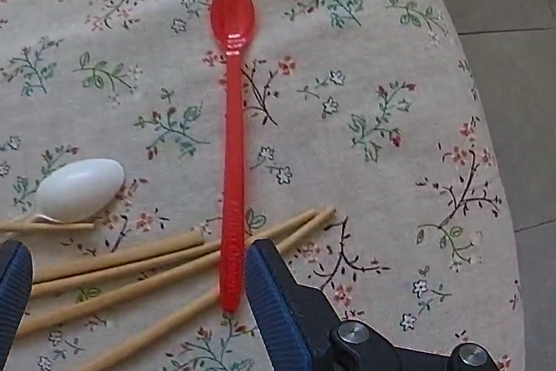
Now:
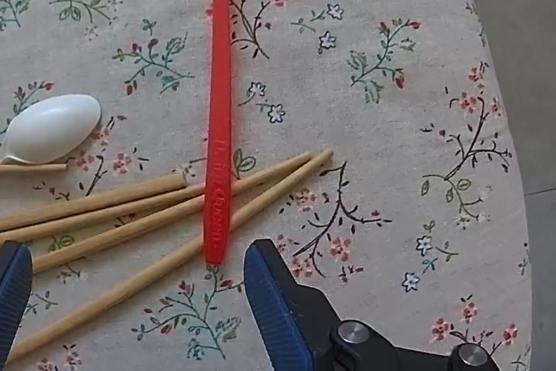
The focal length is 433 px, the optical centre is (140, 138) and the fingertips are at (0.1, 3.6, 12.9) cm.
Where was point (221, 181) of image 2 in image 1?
[235, 238]
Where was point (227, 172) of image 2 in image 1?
[240, 230]
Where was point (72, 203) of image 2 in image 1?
[98, 259]
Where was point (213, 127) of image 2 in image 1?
[227, 189]
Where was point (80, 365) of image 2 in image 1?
out of view
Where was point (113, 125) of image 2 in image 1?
[136, 188]
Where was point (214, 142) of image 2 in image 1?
[228, 203]
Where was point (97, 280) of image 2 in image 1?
[122, 328]
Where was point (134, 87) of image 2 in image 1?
[155, 153]
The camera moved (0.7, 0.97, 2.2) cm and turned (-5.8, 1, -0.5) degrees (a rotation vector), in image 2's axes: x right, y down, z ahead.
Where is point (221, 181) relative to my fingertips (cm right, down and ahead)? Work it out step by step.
In image 1: (235, 238)
Lens distortion: too large to triangulate
Depth by eye: about 19.5 cm
Right of the camera = (x - centre x) * depth / focal length = (221 - 140) * 19.5 / 433 = 3.6 cm
Down from the camera = (y - centre y) * depth / focal length = (181 - 138) * 19.5 / 433 = 1.9 cm
Offset = (right, down, depth) - fingertips = (3.6, 1.9, 19.5) - (0.1, 3.6, 12.9) = (3.5, -1.7, 6.6) cm
Would closing now pinch that exact spot? no
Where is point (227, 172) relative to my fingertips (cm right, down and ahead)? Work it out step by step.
In image 1: (240, 230)
Lens distortion: too large to triangulate
Depth by eye: about 19.5 cm
Right of the camera = (x - centre x) * depth / focal length = (227 - 140) * 19.5 / 433 = 3.9 cm
Down from the camera = (y - centre y) * depth / focal length = (172 - 138) * 19.5 / 433 = 1.5 cm
Offset = (right, down, depth) - fingertips = (3.9, 1.5, 19.5) - (0.1, 3.6, 12.9) = (3.8, -2.1, 6.6) cm
Would closing now pinch that exact spot? no
